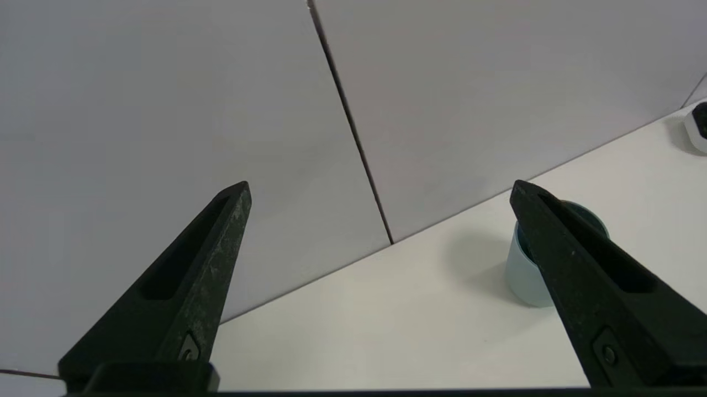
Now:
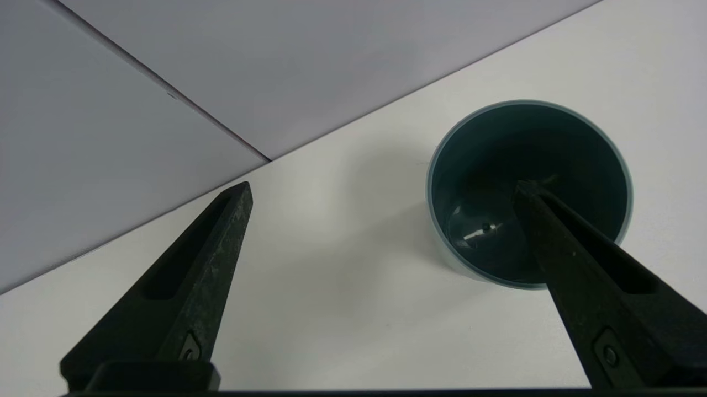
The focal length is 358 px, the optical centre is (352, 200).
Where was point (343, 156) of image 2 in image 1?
[444, 239]
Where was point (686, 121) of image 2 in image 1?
[656, 217]
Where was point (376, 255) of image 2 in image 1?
[473, 299]
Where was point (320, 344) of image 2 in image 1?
[441, 358]
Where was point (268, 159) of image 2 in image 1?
[392, 241]
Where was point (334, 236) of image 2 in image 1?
[444, 288]
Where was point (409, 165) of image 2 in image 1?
[487, 244]
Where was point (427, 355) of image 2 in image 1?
[517, 363]
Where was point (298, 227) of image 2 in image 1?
[418, 283]
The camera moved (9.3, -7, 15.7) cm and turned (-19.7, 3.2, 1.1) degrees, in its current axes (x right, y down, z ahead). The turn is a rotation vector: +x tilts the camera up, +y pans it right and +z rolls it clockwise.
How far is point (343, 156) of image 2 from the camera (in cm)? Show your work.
Same point in image 1: (444, 239)
Lens distortion: small
Corrected for the turn = (444, 239) rotated by (19.7, -3.2, -1.1) degrees = (424, 113)
Shift in x = 424 − 343 = 81 px
Pixels from centre = 424 − 352 = 72 px
Depth = (focal length × move right − pixels from centre × move ahead) ÷ shift = (358 × 9.3 − 72 × 15.7) ÷ 81 = (3329.4 − 1130.4) ÷ 81 = 2199 ÷ 81 = 27.1 cm
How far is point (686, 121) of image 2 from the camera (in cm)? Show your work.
Same point in image 1: (656, 217)
Lens distortion: small
Corrected for the turn = (656, 217) rotated by (19.7, -3.2, -1.1) degrees = (635, 87)
Shift in x = 635 − 686 = -51 px
Pixels from centre = 635 − 352 = 283 px
Depth = (focal length × move right − pixels from centre × move ahead) ÷ shift = (358 × 9.3 − 283 × 15.7) ÷ (-51) = (3329.4 − 4443.1) ÷ (-51) = -1113.7 ÷ (-51) = 21.8 cm
